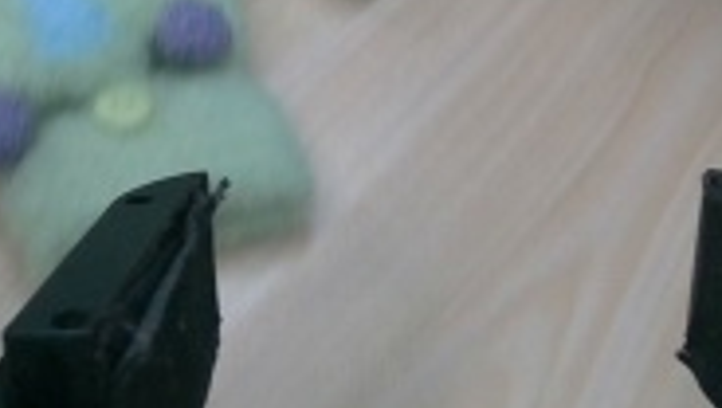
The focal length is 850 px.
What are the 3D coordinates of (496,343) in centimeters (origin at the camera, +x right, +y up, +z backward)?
(2.8, -2.9, -17.8)

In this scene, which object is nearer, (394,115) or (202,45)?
(202,45)

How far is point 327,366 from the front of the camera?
0.556ft

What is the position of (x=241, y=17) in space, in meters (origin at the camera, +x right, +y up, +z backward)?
(-0.028, 0.044, -0.200)

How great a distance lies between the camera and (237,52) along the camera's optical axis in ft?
0.627

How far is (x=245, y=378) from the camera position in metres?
0.166

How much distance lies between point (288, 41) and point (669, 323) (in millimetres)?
111

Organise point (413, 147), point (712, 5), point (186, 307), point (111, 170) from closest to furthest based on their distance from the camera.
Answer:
point (186, 307) → point (111, 170) → point (413, 147) → point (712, 5)

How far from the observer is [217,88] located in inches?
7.15

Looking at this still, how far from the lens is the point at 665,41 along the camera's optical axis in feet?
0.757

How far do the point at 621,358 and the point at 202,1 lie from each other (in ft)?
0.391

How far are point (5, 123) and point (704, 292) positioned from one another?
0.127 metres

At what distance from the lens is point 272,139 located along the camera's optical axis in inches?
6.90

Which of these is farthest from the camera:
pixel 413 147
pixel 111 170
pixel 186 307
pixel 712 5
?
pixel 712 5

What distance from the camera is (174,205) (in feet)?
0.302

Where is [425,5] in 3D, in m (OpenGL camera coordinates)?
(0.017, 0.052, -0.222)

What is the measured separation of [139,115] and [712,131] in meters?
0.143

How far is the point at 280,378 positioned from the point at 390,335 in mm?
24

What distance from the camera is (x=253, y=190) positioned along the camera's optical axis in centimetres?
17.0

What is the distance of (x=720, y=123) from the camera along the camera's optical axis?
219 millimetres

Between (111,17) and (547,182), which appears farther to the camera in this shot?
(547,182)

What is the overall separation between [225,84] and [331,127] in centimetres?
2.8

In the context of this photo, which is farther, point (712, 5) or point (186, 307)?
point (712, 5)
